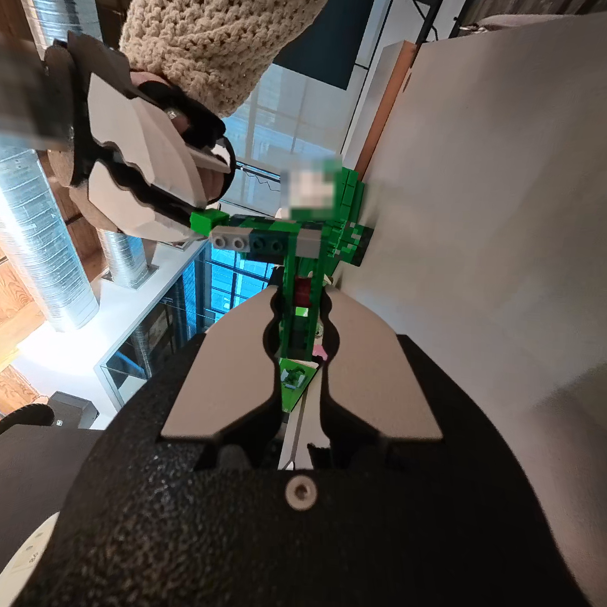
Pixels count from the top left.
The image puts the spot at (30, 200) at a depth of 1.892m.
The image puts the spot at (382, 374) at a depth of 0.079m.
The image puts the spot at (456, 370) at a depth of 0.149m.
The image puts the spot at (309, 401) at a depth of 0.513m.
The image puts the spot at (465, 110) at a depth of 0.250m.
